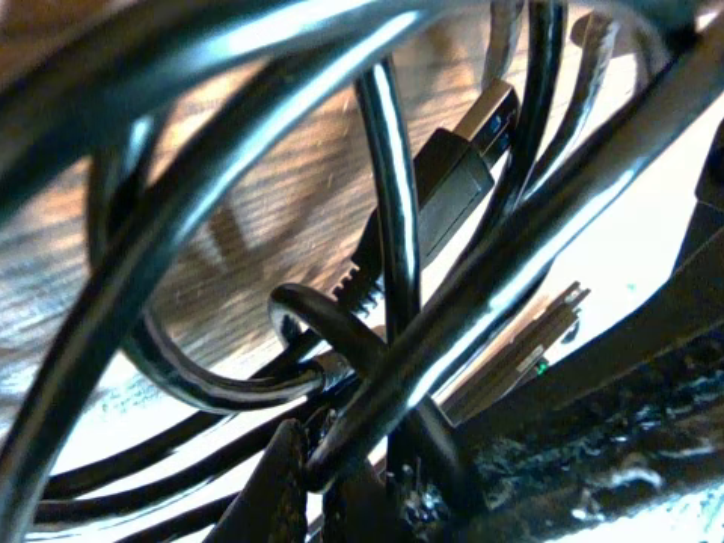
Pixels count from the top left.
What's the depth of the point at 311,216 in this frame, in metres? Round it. I'd say 0.10 m.
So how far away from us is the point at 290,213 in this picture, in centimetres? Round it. Close to 9 cm.
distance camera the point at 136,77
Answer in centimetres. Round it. Maybe 5 cm.
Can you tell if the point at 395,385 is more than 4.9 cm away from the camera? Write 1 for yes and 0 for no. 1
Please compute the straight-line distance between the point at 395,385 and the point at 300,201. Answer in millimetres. Approximately 39 mm.
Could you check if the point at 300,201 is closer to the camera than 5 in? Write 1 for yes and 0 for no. 1
